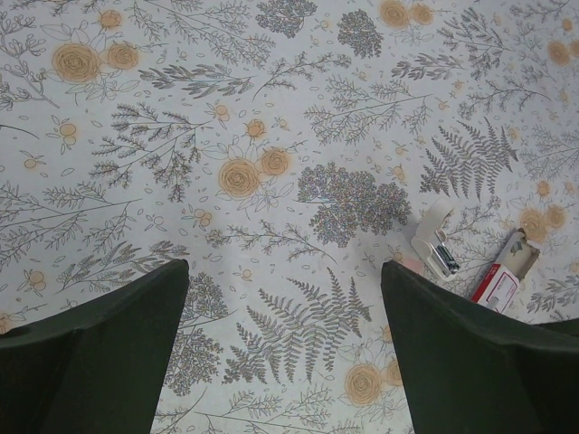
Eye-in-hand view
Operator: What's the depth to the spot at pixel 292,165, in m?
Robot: 0.362 meters, roughly.
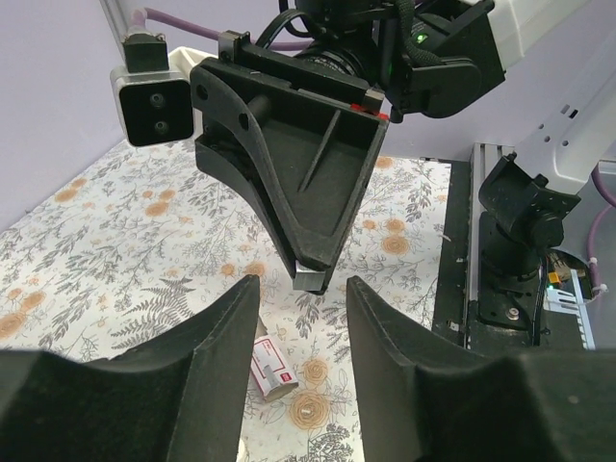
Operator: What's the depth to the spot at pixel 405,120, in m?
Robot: 0.735 meters, roughly.
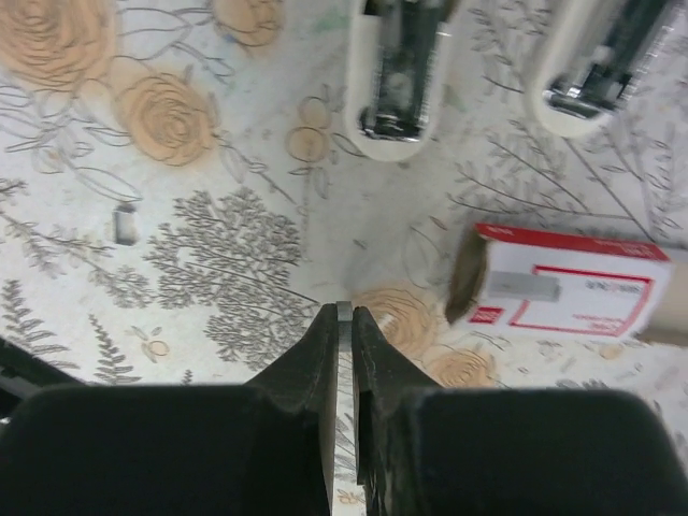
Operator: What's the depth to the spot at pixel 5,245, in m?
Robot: 0.145 meters, roughly.
